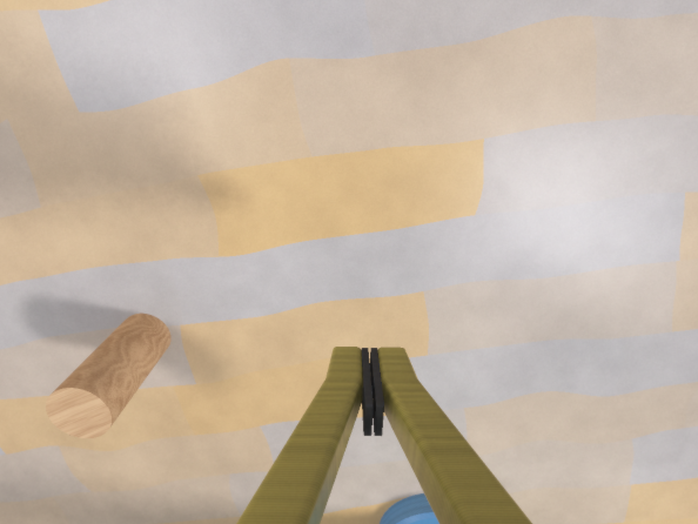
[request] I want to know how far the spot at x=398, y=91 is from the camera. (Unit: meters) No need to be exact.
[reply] 0.22 meters
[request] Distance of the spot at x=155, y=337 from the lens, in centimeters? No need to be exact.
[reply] 26 centimeters
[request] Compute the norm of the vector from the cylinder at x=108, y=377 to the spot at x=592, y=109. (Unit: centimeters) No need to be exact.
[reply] 30 centimeters
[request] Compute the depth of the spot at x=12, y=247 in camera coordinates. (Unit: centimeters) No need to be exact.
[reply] 26 centimeters
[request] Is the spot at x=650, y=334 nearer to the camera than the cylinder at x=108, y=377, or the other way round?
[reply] the cylinder at x=108, y=377
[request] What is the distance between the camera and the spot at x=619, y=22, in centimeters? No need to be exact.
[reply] 21 centimeters
